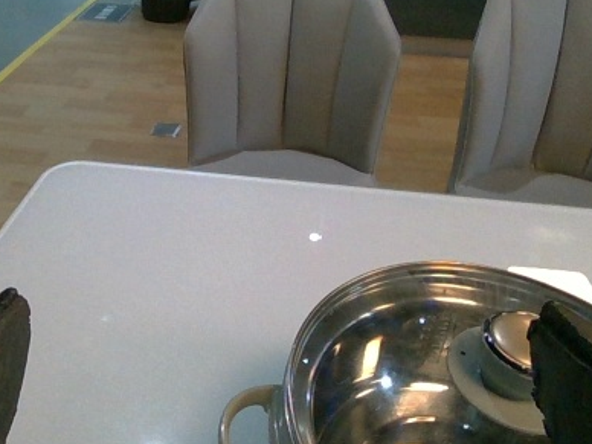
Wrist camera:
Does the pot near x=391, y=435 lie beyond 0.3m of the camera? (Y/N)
Y
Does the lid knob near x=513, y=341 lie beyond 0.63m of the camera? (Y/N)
N
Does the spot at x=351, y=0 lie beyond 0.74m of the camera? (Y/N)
Y
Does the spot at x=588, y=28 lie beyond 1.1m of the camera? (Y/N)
Y
